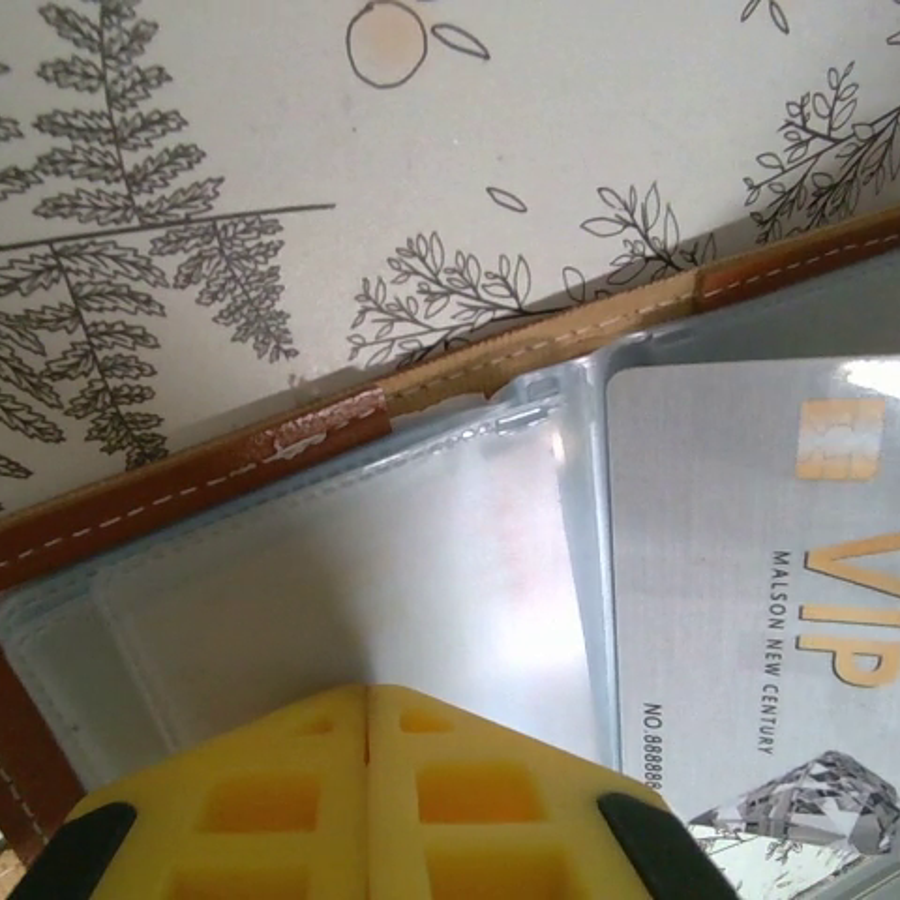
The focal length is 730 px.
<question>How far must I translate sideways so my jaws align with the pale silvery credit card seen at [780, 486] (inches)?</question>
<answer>2.0 right</answer>
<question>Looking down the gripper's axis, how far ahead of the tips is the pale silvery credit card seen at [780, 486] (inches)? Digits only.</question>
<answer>0.3</answer>
